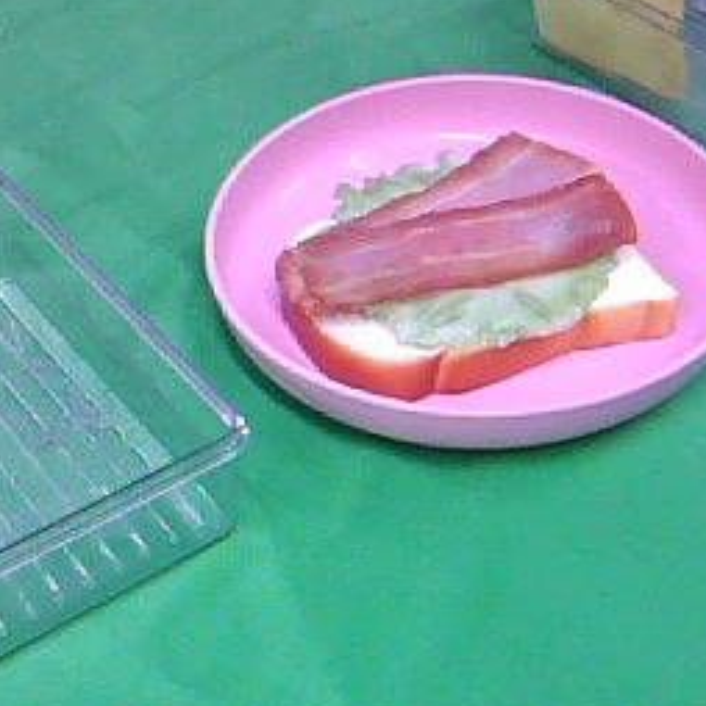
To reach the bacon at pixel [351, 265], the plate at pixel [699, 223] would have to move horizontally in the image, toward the left.
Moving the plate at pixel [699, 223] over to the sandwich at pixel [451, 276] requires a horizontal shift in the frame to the left.
